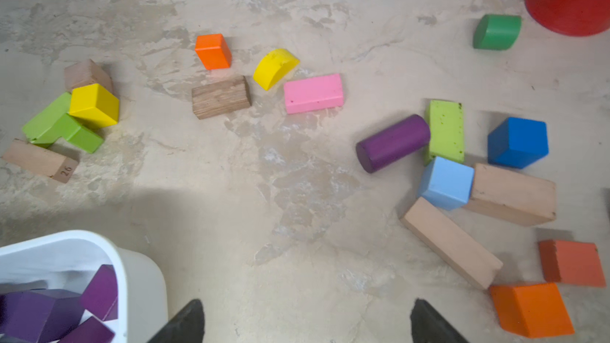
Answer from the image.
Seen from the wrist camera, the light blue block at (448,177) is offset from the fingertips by 11cm right.
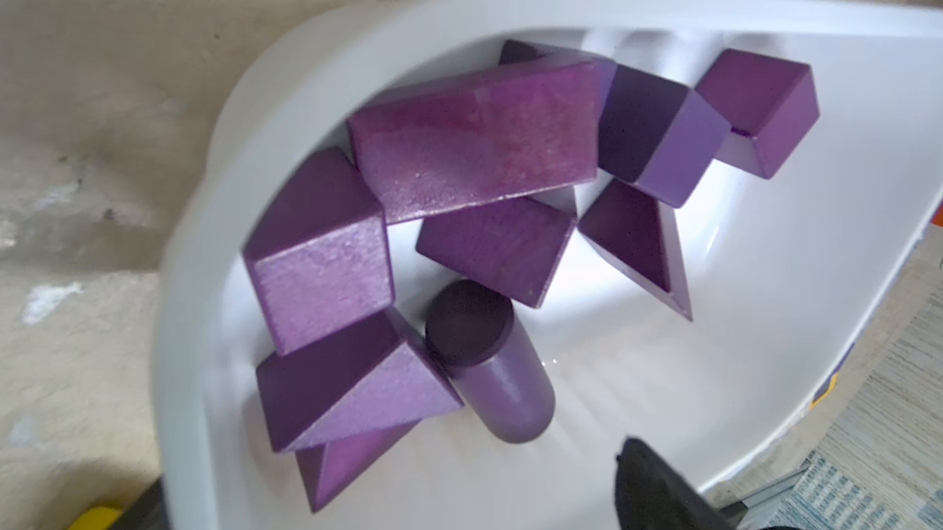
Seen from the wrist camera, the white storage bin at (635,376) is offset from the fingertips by 9cm right.
